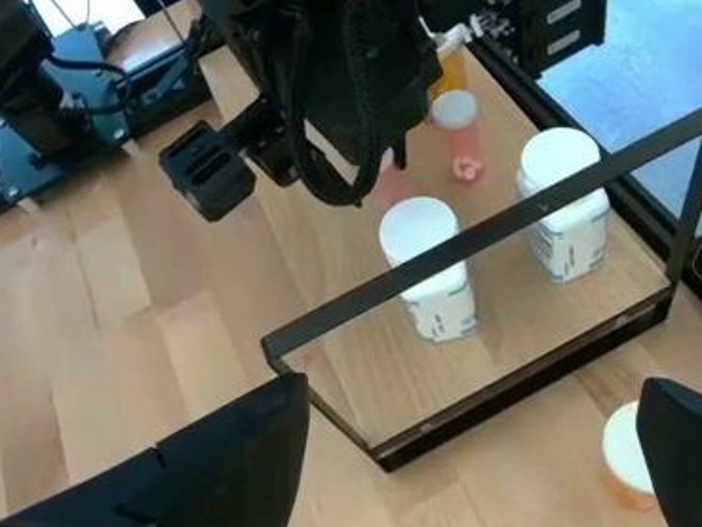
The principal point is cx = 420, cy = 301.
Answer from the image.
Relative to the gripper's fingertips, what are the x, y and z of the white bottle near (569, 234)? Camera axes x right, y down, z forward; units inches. 2.7, -2.1, 8.4
